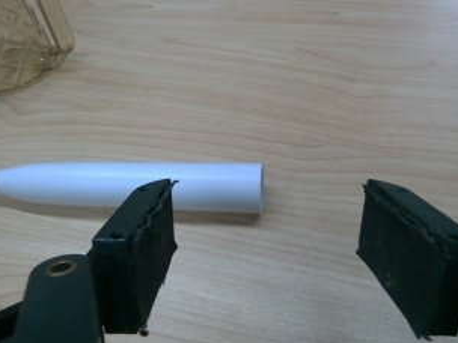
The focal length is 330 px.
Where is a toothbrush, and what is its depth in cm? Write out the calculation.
Pixel: (107, 185)
Endpoints: (91, 163), (91, 206)
Size in the image = 206 - 163 = 43 px
Physical size ~ 2.4 cm
Depth = focal length * physical size / size in the image = 330 * 2.4 / 43 = 18.4 cm
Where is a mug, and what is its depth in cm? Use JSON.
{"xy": [0, 41], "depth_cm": 23.3}
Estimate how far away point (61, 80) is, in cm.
26.2
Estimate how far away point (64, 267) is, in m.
0.068
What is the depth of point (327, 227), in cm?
16.5
